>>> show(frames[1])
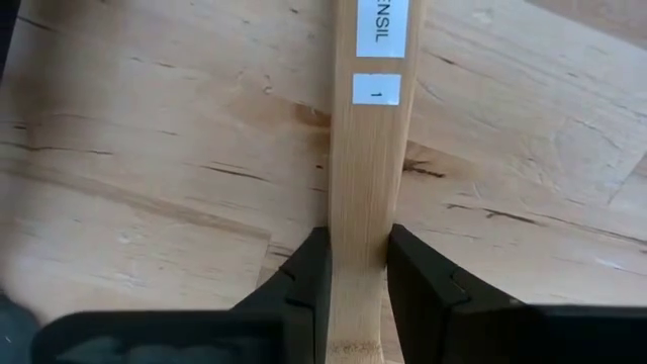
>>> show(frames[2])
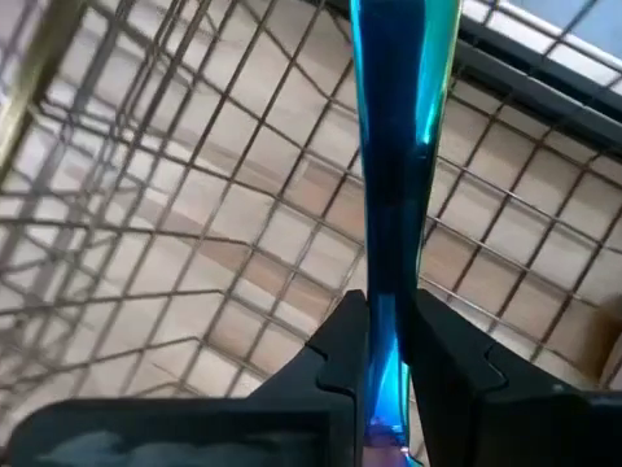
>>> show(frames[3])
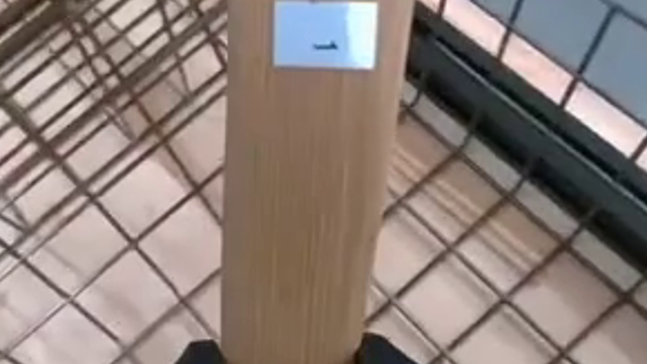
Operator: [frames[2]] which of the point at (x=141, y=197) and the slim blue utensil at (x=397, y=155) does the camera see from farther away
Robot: point at (x=141, y=197)
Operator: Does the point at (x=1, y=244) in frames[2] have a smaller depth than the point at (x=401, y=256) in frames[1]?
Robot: Nope.
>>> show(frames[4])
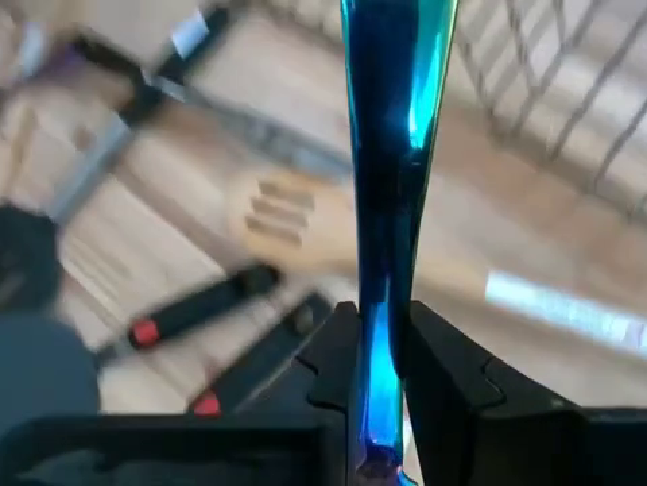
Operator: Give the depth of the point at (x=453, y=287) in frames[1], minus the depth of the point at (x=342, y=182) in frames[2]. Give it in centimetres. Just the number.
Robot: -14.6
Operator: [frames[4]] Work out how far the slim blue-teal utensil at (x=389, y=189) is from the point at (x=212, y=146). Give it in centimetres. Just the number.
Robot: 25.8
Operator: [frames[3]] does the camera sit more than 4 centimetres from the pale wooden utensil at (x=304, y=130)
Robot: Yep.
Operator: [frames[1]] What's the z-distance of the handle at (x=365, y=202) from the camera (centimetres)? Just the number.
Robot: 10.3
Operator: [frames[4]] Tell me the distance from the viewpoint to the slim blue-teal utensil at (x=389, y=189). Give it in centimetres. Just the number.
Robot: 7.9
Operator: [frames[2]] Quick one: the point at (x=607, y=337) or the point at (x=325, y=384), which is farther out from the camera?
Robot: point at (x=607, y=337)
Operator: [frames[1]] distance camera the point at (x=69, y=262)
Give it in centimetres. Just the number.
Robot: 11.9
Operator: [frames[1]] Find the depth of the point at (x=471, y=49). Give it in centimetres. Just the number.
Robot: 9.1
